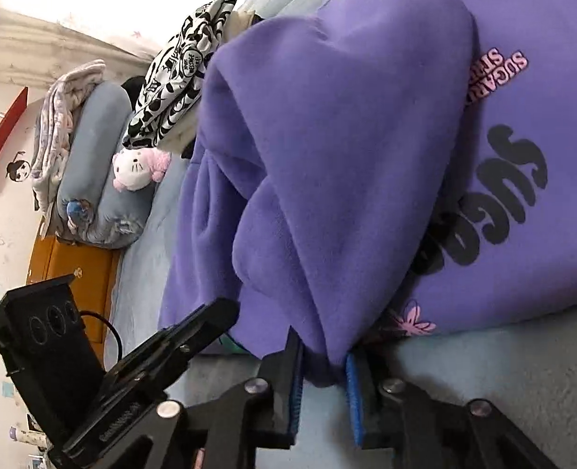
- Please determine whether pixel (145,65) is closer to the camera than pixel (348,234). Return JSON.
- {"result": false}
- What's the camera's distance to pixel (172,165) in inches? Return JSON.
- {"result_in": 31.5}
- I want to know how far pixel (292,401) is from the camera. Measure in inches. Return JSON.
- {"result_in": 3.0}
- Out of pixel (410,368) and pixel (262,460), which one is the farther away? Return JSON.
- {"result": "pixel (262,460)"}
- Let me check the distance from pixel (262,460) to pixel (145,65). Measure in inches. Return JSON.
- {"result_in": 69.0}
- Using depth, how far is pixel (292,401) from pixel (348,234) in inches? Return JSON.
- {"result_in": 2.3}
- Quick one: depth of pixel (136,93) in inches? Return JSON.
- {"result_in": 45.7}
- If you stretched a string from pixel (136,93) straight to pixel (172,165), how long would it be in inches? Return JSON.
- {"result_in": 28.9}
